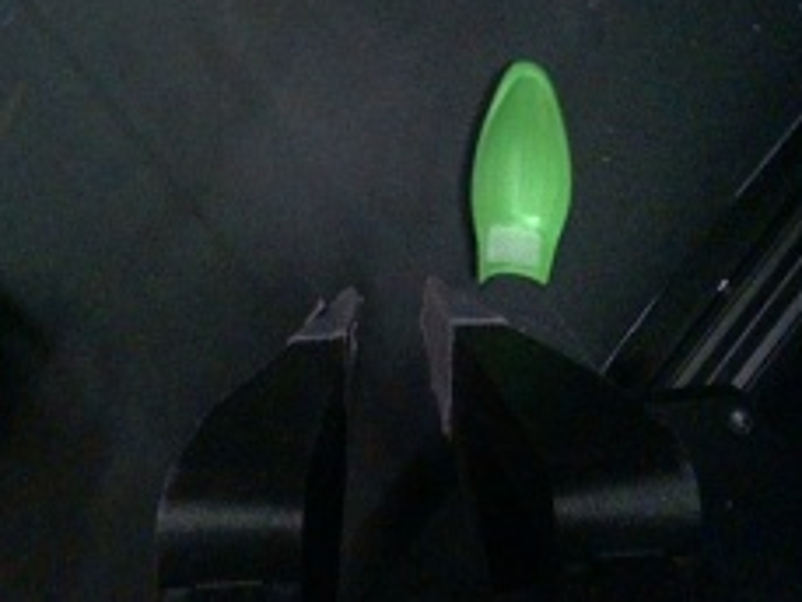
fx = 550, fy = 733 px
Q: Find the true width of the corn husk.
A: 34 mm
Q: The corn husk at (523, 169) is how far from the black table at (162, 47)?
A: 122 mm
